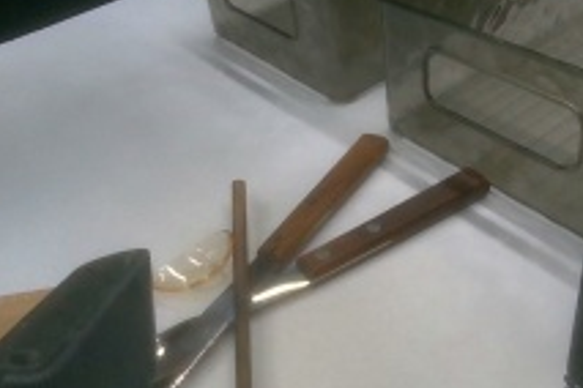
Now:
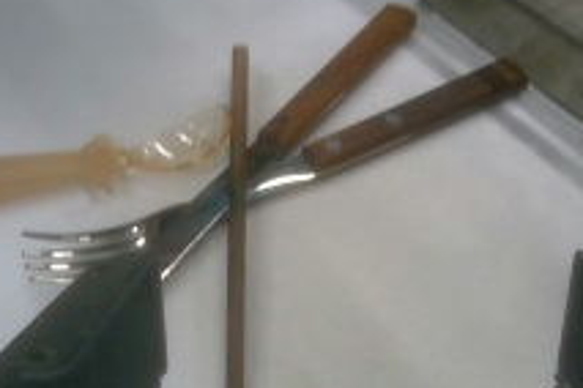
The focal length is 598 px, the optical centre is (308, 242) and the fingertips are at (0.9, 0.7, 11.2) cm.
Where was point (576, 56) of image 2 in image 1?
[526, 160]
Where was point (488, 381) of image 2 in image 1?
out of view
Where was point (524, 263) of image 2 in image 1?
[503, 341]
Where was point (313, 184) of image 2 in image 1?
[308, 290]
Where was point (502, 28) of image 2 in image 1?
[462, 144]
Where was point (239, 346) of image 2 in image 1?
out of view
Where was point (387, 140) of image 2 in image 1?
[370, 247]
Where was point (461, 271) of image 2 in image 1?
[446, 354]
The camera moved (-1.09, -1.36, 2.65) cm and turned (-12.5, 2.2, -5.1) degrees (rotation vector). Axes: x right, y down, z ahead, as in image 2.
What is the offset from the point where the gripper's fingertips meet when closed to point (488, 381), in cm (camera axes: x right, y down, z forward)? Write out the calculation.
Match in image 1: out of view, so can't triangulate
Depth ~ 18.3 cm
Right of the camera = (x - centre x) * depth / focal length = (488 - 308) * 18.3 / 598 = 5.5 cm
Down from the camera = (y - centre y) * depth / focal length = (381 - 242) * 18.3 / 598 = 4.3 cm
From the fingertips = (right, down, depth) - fingertips = (5.5, 4.3, 18.3) - (0.9, 0.7, 11.2) = (4.6, 3.6, 7.1) cm
Is that point where the fingertips would close? no
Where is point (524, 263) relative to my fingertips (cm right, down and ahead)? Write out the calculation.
Match in image 1: (503, 341)
Lens distortion: small
Without the rotation = (503, 341) rotated by (12.5, -2.2, 5.1) degrees = (472, 225)
Disparity in x = 472 - 524 = -52 px
Pixels from centre = 472 - 308 = 164 px
Depth = (focal length * move right - pixels from centre * move ahead) / disparity = (598 * (-1.09) - 164 * 2.65) / (-52) = (-651.82 - 434.6) / (-52) = -1086.42 / (-52) = 20.9 cm
Right of the camera = (x - centre x) * depth / focal length = (524 - 308) * 20.9 / 598 = 7.5 cm
Down from the camera = (y - centre y) * depth / focal length = (263 - 242) * 20.9 / 598 = 0.7 cm
From the fingertips = (right, down, depth) - fingertips = (7.5, 0.7, 20.9) - (0.9, 0.7, 11.2) = (6.6, 0.0, 9.7) cm
Is that point where the fingertips would close? no
